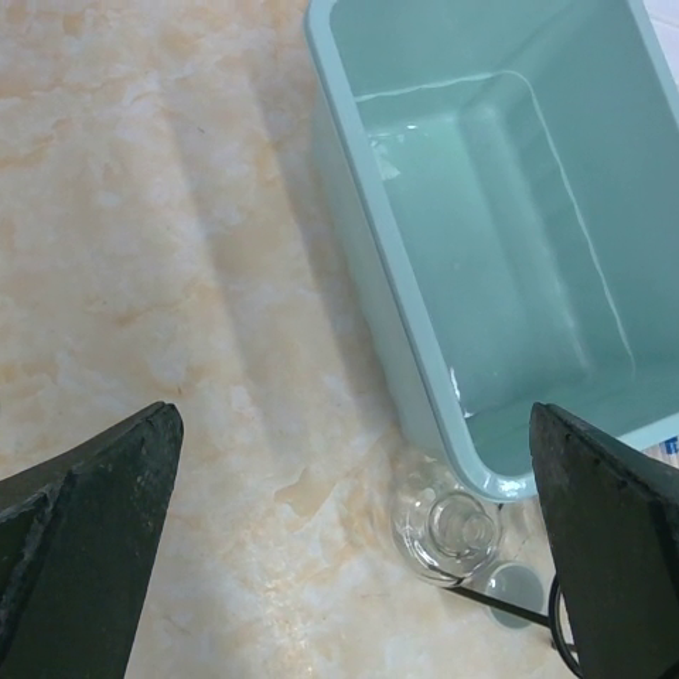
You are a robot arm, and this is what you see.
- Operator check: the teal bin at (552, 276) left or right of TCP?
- right
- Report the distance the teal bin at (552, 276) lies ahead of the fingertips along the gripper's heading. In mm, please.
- roughly 271 mm
